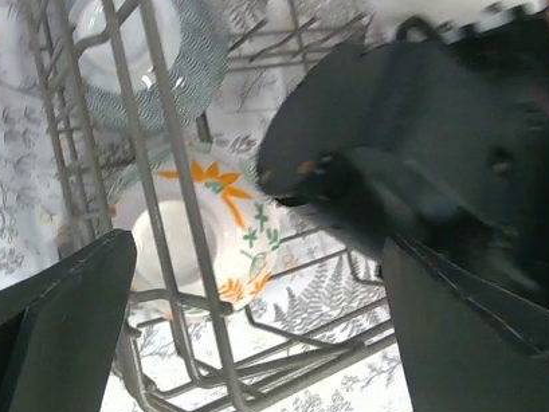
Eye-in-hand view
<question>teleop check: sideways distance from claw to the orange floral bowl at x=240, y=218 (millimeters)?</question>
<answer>13 millimeters left</answer>
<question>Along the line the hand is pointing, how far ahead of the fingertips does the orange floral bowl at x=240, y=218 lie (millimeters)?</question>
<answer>Approx. 97 millimeters</answer>
